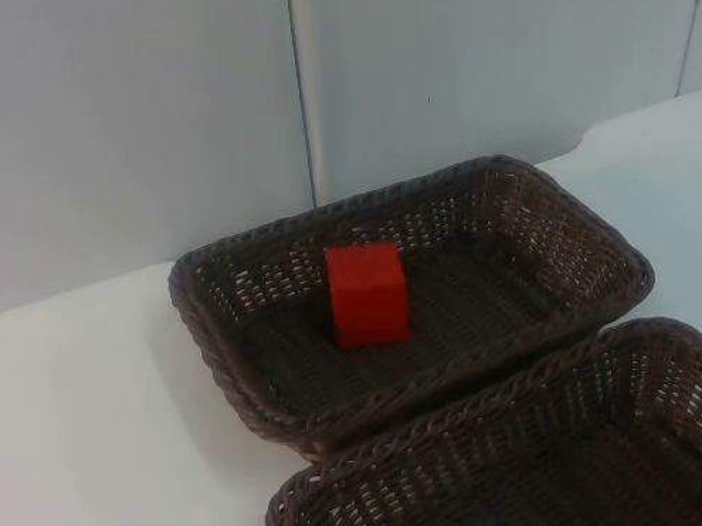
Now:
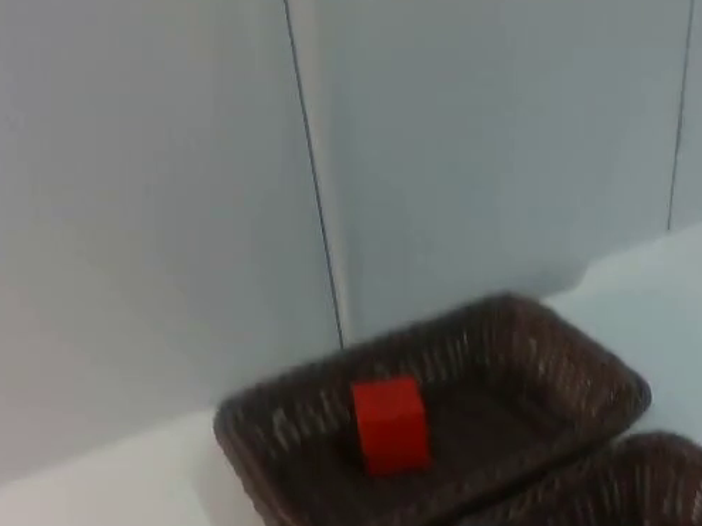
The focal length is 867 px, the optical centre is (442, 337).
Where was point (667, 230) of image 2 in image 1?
[676, 93]
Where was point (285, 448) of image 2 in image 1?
[249, 312]
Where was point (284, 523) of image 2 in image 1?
[247, 398]
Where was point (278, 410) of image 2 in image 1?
[242, 271]
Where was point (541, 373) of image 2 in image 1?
[532, 246]
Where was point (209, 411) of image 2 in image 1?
[165, 266]
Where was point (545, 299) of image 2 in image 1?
[540, 165]
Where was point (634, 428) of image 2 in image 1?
[633, 313]
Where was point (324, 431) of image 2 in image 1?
[293, 295]
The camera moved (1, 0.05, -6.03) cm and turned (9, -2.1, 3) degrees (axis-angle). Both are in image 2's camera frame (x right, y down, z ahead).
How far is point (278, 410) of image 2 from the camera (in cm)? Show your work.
In image 1: (242, 271)
Lens distortion: small
Corrected for the turn = (242, 271) rotated by (-9, 2.1, -3) degrees = (275, 417)
Shift in y = 417 - 410 = 7 px, too small to triangulate
Depth ≈ 67.2 cm
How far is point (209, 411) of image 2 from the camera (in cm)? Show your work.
In image 1: (165, 266)
Lens distortion: small
Corrected for the turn = (165, 266) rotated by (-9, 2.1, -3) degrees = (200, 416)
Shift in x = 200 - 209 = -9 px, too small to triangulate
Depth ≈ 75.8 cm
